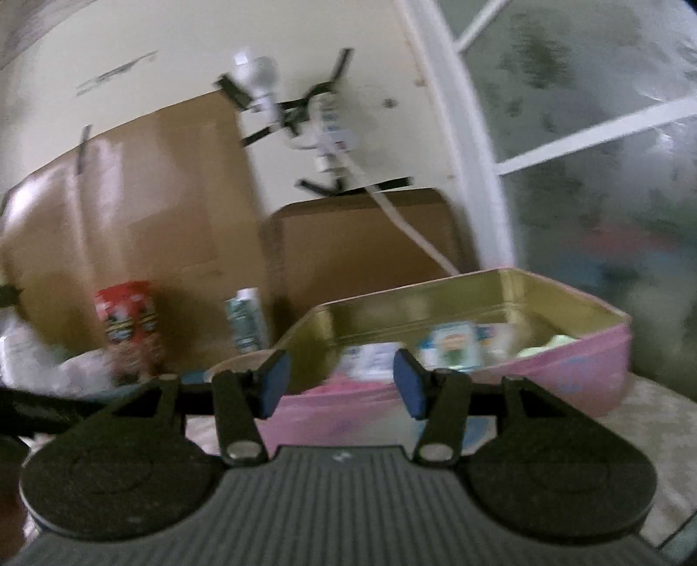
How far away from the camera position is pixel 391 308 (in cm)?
47.5

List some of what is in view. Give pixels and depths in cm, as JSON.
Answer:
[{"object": "pink tin box", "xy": [566, 374], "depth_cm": 16.4}, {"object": "small printed packet", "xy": [452, 348], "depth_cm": 27.3}]

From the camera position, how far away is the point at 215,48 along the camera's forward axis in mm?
534

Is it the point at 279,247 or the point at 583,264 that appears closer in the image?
the point at 583,264

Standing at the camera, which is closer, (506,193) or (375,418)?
(375,418)

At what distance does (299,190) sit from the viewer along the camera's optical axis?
1.929 feet

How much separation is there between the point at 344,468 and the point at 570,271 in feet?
1.667

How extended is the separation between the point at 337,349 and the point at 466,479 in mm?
435

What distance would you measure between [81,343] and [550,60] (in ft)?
3.448

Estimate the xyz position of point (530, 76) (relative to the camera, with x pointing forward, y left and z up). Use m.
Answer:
(0.350, -0.291, 0.311)

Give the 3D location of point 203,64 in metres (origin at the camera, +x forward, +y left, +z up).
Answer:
(0.536, 0.301, 0.472)

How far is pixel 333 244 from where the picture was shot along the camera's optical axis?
1.865ft

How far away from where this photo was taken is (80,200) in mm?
528

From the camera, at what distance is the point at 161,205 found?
55.3 centimetres

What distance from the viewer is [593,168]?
0.303 meters

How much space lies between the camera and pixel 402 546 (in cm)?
3.3

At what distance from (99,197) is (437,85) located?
2.503 ft

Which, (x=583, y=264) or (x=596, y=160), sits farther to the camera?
(x=583, y=264)
